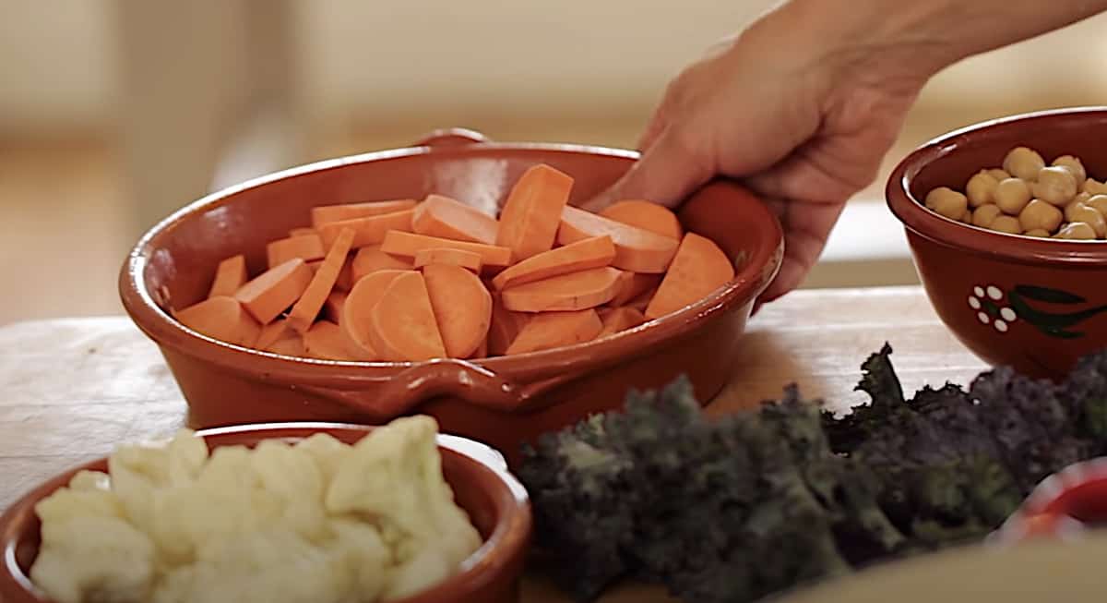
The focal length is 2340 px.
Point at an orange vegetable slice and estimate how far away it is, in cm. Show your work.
Position in the image: (437, 243)
Endpoints: (384, 239), (510, 255)
Size in pixels = √((510 − 384)² + (255 − 239)²) = 127 px
Actual size ≈ 5.2 cm
Distance from the camera = focal length × actual size / size in pixels = 2340 × 5.2 / 127 = 95.8 cm
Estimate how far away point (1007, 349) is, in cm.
91.1
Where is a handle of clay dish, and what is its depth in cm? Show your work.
Position in the image: (433, 387)
Endpoints: (309, 389), (526, 387)
Size in pixels = √((526 − 309)² + (389 − 387)²) = 217 px
Actual size ≈ 7.9 cm
Distance from the camera = focal length × actual size / size in pixels = 2340 × 7.9 / 217 = 85.2 cm
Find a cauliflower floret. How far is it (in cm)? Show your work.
Position in the image: (406, 494)
Endpoints: (364, 439), (458, 563)
Size in pixels = √((458 − 364)² + (563 − 439)²) = 156 px
Actual size ≈ 4.9 cm
Distance from the camera = focal length × actual size / size in pixels = 2340 × 4.9 / 156 = 73.5 cm
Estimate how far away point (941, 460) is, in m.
0.766
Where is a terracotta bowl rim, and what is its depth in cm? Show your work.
Position in the image: (362, 368)
Endpoints: (124, 296), (777, 269)
Size in pixels = √((777 − 124)² + (296 − 269)²) = 654 px
Actual size ≈ 25.0 cm
Distance from the camera = focal length × actual size / size in pixels = 2340 × 25.0 / 654 = 89.4 cm
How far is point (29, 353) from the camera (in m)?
1.058
